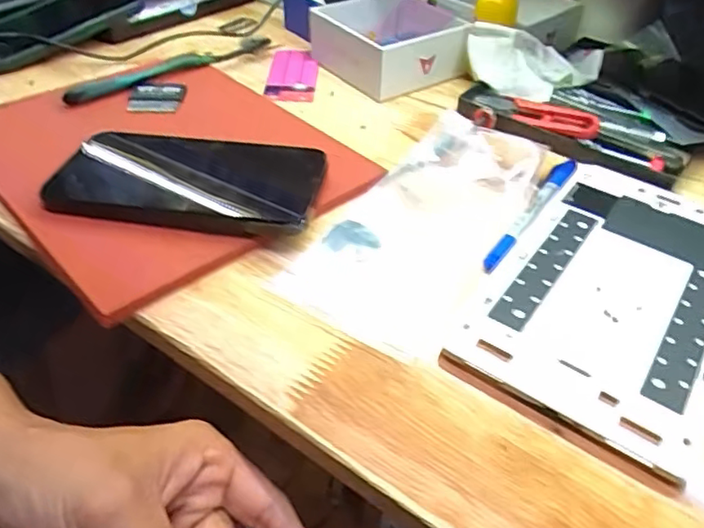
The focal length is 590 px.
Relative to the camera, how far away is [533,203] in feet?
1.199

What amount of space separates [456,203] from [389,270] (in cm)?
7.9

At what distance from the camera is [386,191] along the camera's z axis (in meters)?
0.387

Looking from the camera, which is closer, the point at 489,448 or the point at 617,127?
the point at 489,448

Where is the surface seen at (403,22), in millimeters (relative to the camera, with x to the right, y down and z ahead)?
(47, -217, 520)

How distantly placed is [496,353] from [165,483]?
15.9 cm

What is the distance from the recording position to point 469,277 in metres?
0.325

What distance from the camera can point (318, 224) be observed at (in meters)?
0.359

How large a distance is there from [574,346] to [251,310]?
6.46 inches

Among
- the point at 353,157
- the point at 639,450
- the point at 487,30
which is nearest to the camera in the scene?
the point at 639,450

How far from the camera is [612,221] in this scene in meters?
0.356

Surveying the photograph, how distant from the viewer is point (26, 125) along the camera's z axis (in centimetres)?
41.6

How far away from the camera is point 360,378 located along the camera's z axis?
279 mm

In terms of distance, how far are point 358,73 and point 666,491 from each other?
37.0 cm

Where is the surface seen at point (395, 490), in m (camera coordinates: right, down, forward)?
(0.018, 0.091, 0.240)

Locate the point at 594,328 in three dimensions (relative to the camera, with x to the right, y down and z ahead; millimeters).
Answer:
(124, 33, 295)

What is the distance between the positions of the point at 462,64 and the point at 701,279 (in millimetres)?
265

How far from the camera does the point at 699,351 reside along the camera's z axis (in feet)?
0.933

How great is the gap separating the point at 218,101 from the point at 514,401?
0.321 metres

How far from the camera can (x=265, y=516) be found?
25.9cm

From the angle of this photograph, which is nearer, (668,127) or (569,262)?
(569,262)

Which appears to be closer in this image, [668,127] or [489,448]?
[489,448]

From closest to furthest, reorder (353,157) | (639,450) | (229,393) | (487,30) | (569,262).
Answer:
(639,450), (229,393), (569,262), (353,157), (487,30)
